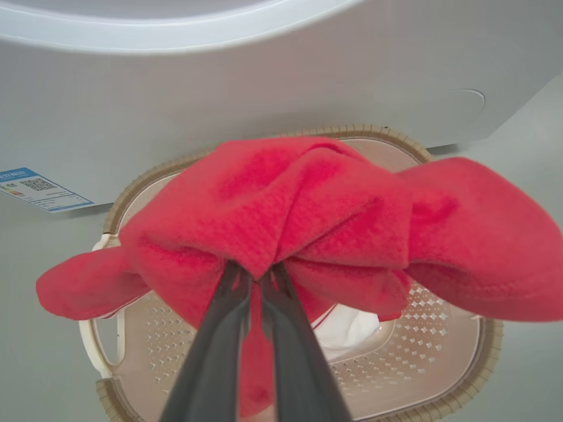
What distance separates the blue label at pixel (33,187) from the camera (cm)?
29.0 centimeters
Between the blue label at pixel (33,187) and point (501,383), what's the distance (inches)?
23.9 inches
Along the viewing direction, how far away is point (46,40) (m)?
0.156 meters
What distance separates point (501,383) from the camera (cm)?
36.2 centimeters
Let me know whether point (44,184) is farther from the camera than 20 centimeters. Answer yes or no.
yes
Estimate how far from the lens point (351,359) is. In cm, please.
30.4 centimeters
